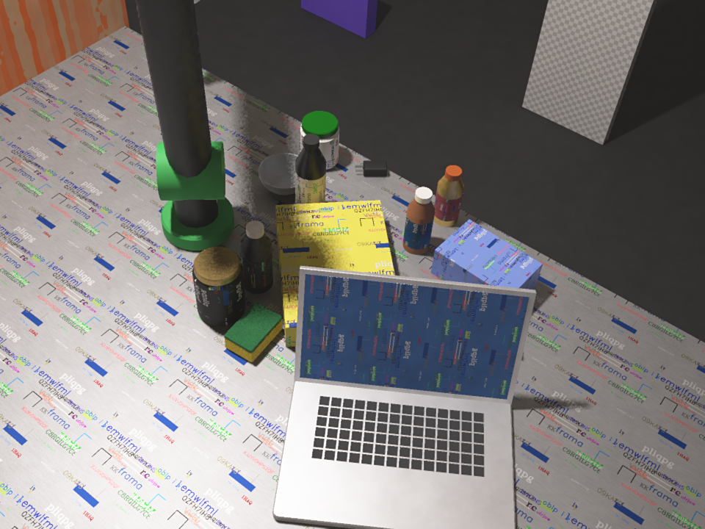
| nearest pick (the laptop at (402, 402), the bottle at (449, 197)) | the laptop |
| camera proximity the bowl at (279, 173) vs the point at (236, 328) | the point at (236, 328) |
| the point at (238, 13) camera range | 3.29 m |
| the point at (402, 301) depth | 1.29 m |
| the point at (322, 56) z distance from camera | 3.13 m |
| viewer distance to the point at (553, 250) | 2.54 m |
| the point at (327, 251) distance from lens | 1.52 m |
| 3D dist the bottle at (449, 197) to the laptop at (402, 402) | 0.42 m |
